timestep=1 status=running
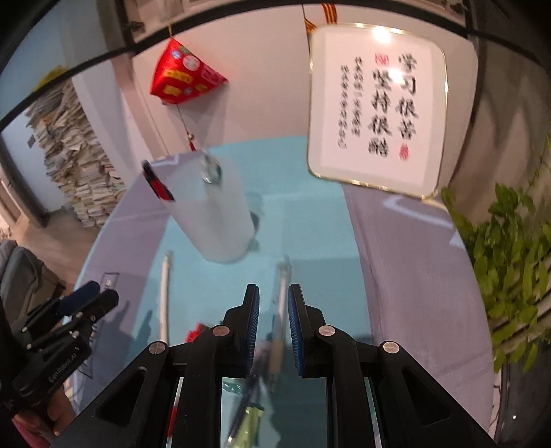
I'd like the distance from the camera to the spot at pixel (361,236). The spot at pixel (361,236) sits about 222 mm away.
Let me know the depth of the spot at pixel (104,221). Maybe 1097 mm.
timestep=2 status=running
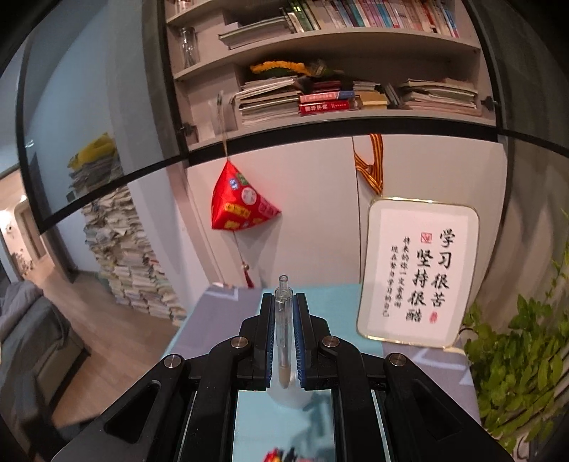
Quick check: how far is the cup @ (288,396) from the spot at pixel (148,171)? About 587 mm apart.
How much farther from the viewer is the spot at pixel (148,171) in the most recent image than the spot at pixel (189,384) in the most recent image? Looks like 416 mm.
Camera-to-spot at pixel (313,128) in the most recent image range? 517 mm, roughly.
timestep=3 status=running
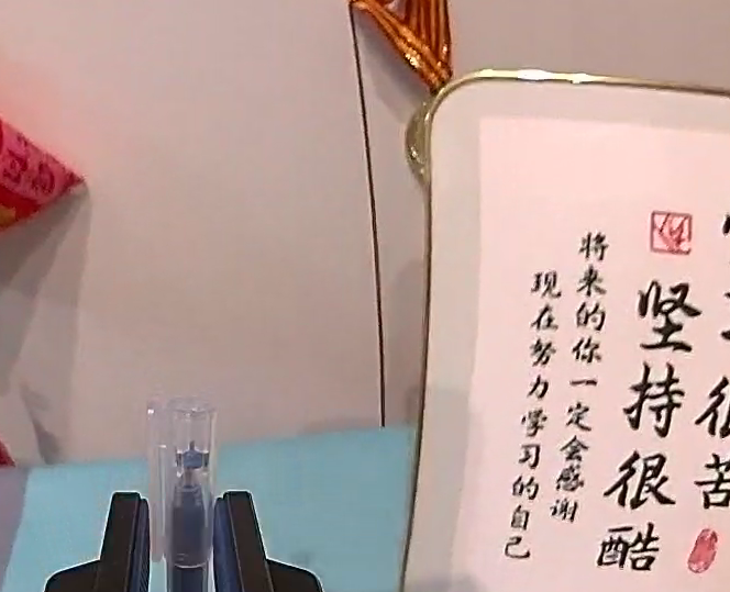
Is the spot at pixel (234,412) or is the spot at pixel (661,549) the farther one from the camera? Looks like the spot at pixel (234,412).
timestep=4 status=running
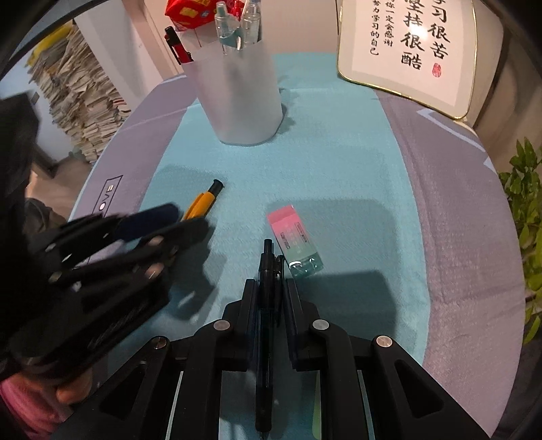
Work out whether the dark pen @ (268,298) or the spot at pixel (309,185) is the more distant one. The spot at pixel (309,185) is further away.
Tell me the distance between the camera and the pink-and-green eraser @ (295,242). It's about 130 mm away.
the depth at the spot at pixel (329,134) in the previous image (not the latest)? That's 510 mm.
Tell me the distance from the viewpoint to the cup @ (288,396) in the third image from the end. About 235 mm from the camera.
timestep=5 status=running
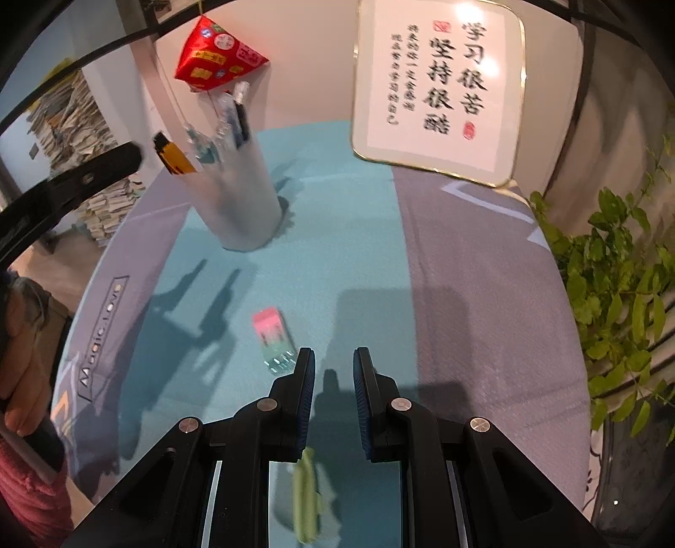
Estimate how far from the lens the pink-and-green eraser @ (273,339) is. Somewhere near 172 mm.
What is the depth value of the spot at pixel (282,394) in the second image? I'd estimate 234 mm.
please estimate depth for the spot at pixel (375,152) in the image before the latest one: It's roughly 158 mm from the lens.
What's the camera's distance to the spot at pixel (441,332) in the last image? 166 mm.
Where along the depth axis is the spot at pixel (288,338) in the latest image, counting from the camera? It's about 179 mm away.
